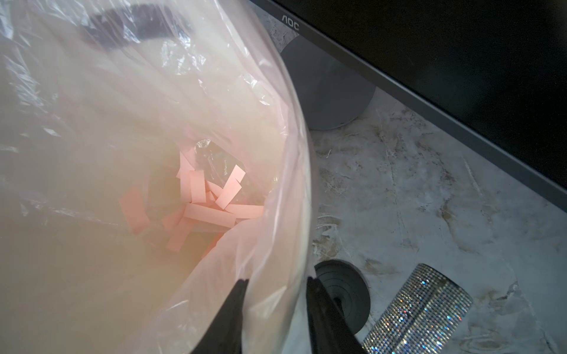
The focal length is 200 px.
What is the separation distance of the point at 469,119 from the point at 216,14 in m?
0.19

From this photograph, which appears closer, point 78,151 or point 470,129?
point 470,129

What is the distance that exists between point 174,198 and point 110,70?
164mm

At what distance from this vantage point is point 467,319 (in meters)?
0.31

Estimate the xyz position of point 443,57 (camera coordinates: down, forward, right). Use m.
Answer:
(-0.076, 0.137, 0.114)

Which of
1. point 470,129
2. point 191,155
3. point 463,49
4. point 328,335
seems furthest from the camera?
point 191,155

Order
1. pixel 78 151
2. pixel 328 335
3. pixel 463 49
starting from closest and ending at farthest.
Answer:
pixel 328 335, pixel 463 49, pixel 78 151

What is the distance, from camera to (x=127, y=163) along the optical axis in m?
0.23

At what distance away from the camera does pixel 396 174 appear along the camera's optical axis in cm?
35.1

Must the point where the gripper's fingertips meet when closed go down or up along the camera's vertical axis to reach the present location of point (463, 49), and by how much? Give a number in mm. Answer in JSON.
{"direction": "up", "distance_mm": 126}

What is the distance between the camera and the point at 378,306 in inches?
13.06

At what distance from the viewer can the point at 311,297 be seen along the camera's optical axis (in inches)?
3.23

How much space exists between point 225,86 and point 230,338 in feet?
0.46

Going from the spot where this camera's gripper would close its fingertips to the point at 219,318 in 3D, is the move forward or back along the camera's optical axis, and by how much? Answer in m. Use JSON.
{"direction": "back", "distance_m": 0.026}

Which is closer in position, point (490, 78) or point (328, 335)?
point (328, 335)

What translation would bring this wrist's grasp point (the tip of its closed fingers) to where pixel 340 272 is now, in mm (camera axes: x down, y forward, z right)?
(105, 248, 106)

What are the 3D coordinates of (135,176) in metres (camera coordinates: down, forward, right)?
(0.001, 0.235, -0.171)

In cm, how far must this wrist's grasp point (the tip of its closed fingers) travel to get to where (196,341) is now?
6.9

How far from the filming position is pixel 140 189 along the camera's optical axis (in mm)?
242

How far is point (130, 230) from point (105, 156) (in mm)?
83

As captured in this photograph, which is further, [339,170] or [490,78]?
[339,170]

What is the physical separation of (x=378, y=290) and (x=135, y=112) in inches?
16.40

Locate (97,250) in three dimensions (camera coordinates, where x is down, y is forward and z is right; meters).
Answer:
(0.072, 0.202, -0.186)

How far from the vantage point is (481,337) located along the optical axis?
30.5 cm

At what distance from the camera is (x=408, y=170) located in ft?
1.14

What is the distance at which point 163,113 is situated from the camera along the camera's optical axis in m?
0.21

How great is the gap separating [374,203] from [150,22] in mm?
364
